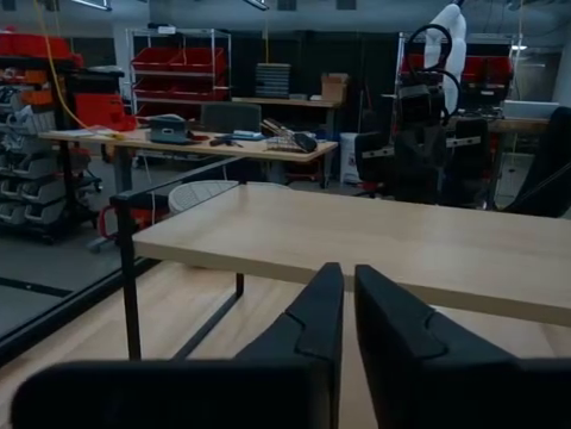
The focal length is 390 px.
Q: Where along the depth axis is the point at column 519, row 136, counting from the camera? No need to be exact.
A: Depth: 287 centimetres.
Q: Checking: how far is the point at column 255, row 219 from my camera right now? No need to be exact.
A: It's about 35 centimetres away.
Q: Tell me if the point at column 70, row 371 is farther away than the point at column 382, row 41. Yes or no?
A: No.
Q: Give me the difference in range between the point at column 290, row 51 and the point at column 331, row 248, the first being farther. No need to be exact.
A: Close to 461 centimetres.
